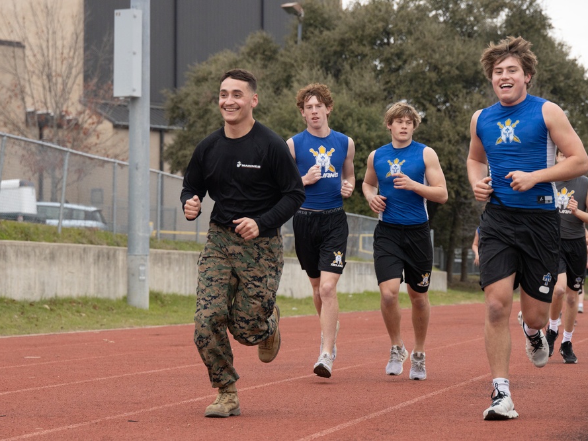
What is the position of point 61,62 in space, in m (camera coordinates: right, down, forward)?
(-8.09, -5.49, 58.20)

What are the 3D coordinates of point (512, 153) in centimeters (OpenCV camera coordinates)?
(136, -42, 1044)

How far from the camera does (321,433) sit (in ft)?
30.7

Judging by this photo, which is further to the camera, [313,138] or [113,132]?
[113,132]

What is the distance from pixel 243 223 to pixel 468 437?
1961 millimetres

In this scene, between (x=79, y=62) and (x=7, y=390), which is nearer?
(x=7, y=390)

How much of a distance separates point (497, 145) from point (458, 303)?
38.3 meters

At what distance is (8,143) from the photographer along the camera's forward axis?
28489mm

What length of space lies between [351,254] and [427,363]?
121ft

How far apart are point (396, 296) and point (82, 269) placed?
52.8 feet

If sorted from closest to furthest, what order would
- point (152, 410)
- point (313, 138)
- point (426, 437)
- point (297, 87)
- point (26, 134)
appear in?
point (426, 437) → point (152, 410) → point (313, 138) → point (26, 134) → point (297, 87)

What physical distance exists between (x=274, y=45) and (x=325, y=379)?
214 ft

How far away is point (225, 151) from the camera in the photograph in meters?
10.5

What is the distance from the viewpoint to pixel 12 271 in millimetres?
26765

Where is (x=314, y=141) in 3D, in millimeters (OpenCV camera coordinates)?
(182, -706, 14893)

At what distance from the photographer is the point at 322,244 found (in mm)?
14670

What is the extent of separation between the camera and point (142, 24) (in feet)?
97.5

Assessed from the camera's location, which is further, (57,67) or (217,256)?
(57,67)

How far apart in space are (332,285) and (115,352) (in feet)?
16.4

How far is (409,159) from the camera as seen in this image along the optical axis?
1453 cm

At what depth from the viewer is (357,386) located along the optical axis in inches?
521

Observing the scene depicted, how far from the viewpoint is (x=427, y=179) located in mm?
14557

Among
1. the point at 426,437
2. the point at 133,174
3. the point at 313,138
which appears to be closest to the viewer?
the point at 426,437
